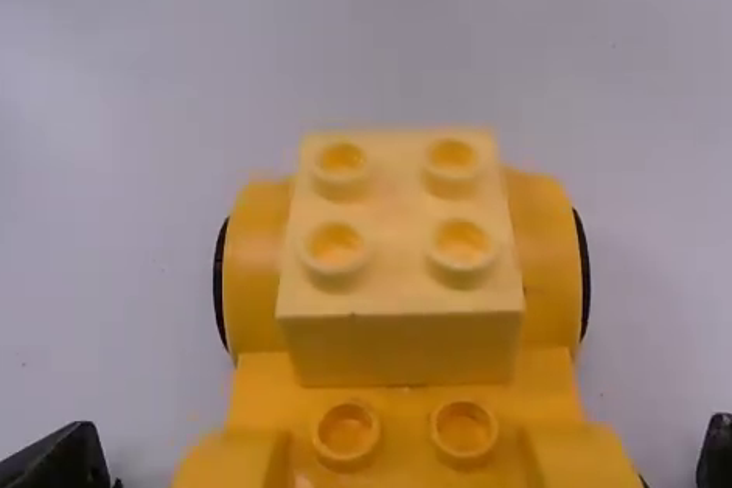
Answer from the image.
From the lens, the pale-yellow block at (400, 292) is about 8.0 cm away.
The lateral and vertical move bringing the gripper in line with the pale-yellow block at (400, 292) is 0.1 cm left and 3.1 cm up.
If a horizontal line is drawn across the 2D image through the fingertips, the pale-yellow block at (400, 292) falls above it.
